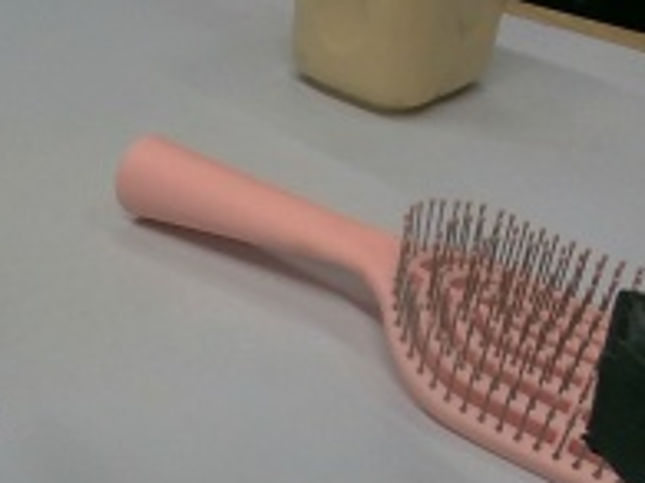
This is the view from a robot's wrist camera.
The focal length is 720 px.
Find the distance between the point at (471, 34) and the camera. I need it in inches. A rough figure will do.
Looking through the camera, the point at (471, 34) is about 14 inches away.

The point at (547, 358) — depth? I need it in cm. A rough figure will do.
In this image, the depth of the point at (547, 358) is roughly 20 centimeters.

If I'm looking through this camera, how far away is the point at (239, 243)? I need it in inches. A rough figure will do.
The depth of the point at (239, 243) is 10 inches.

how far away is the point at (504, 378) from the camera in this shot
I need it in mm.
The distance between the lens and the point at (504, 378) is 196 millimeters.

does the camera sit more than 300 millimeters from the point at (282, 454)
No

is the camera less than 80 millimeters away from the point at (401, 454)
No

